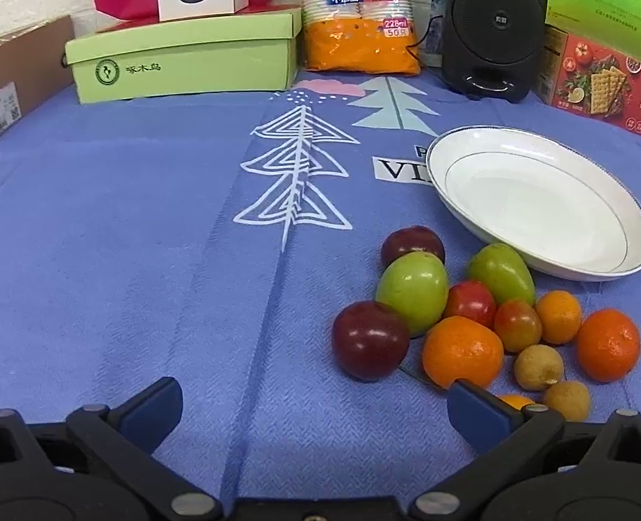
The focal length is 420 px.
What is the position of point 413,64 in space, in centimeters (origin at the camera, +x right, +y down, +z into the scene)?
(11.9, -25.3, 48.1)

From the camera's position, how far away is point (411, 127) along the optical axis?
390mm

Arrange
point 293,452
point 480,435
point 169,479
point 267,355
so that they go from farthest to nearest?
point 267,355, point 293,452, point 480,435, point 169,479

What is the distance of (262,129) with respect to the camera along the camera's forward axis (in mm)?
368

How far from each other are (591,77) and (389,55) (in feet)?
0.897

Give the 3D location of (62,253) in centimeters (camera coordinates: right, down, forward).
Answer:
(-17.7, -0.7, 24.5)

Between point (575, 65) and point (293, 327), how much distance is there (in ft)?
1.609

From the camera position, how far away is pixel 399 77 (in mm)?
489

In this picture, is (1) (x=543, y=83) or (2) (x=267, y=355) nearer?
(2) (x=267, y=355)

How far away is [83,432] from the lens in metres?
0.074

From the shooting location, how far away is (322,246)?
0.259 m

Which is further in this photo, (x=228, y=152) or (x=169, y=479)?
(x=228, y=152)

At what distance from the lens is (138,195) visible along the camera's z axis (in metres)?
0.292

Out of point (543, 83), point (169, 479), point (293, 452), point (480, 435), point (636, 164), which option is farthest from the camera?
point (543, 83)

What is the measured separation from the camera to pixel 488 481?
0.204 ft

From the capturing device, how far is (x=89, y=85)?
42.4 centimetres

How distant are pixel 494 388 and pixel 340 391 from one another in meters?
0.080

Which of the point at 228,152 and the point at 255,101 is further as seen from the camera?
the point at 255,101

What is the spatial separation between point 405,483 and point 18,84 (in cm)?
60.7

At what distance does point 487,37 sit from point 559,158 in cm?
18.2

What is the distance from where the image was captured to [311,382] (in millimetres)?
189

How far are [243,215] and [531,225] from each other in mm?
213

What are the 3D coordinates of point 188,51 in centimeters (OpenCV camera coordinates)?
(-14.6, -23.6, 40.7)
